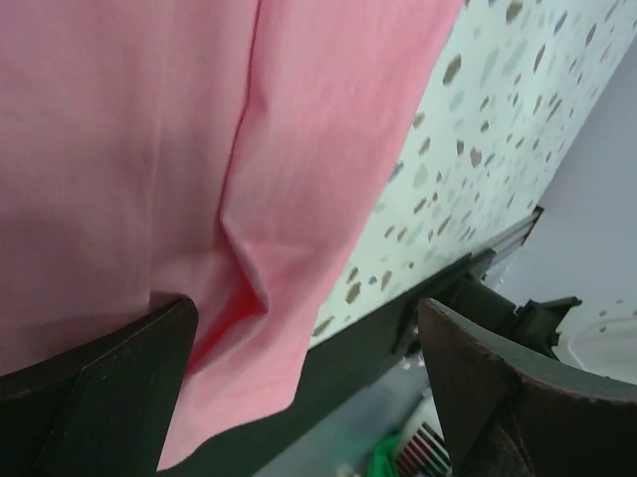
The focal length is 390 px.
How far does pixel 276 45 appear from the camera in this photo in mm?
108

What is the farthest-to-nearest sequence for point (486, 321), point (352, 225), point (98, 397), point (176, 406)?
point (486, 321) > point (352, 225) > point (176, 406) > point (98, 397)

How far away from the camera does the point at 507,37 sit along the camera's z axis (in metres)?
0.207

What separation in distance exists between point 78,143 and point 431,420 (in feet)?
2.041

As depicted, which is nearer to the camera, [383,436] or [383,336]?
[383,336]

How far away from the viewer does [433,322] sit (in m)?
0.127

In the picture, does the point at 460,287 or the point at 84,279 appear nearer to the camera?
the point at 84,279

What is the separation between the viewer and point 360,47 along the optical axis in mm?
132

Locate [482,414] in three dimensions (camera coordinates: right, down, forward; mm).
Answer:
(36, 40, 89)

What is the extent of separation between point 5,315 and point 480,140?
26.1cm

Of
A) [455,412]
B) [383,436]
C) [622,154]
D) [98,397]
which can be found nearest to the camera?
[98,397]

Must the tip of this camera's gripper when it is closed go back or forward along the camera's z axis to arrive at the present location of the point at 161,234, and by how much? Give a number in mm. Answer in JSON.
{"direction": "back", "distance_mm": 33}

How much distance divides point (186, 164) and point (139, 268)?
0.033 m

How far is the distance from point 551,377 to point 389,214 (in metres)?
0.155

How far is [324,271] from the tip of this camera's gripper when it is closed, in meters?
0.030

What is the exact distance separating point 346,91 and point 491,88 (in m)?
0.131

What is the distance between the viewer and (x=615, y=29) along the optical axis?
0.339 m

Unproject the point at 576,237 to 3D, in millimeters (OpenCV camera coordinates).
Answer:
(389, -7, 594)

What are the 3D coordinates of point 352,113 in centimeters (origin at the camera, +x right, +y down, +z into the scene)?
(1.1, -4.8, 14.6)

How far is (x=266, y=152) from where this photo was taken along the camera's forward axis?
0.411ft

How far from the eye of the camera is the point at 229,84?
10.6 centimetres

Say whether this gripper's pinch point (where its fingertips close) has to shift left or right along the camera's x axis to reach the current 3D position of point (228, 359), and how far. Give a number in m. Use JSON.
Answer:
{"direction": "left", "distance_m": 0.032}

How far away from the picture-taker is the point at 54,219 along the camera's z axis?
0.090 meters

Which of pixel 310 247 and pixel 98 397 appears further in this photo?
pixel 310 247

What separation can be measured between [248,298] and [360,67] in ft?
0.317

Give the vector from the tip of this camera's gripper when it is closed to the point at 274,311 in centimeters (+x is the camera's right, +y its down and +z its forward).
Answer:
(-1.3, 0.5, 1.7)

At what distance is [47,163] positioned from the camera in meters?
0.084
